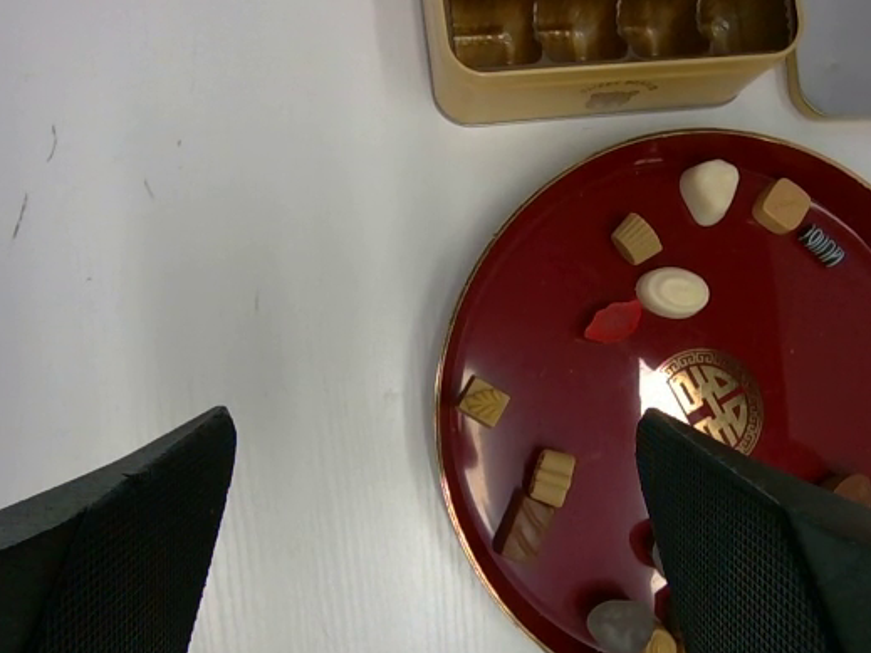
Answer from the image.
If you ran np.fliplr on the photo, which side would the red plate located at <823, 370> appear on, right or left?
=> left
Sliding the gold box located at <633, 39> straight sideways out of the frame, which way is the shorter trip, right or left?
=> right
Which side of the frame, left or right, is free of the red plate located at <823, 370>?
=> left
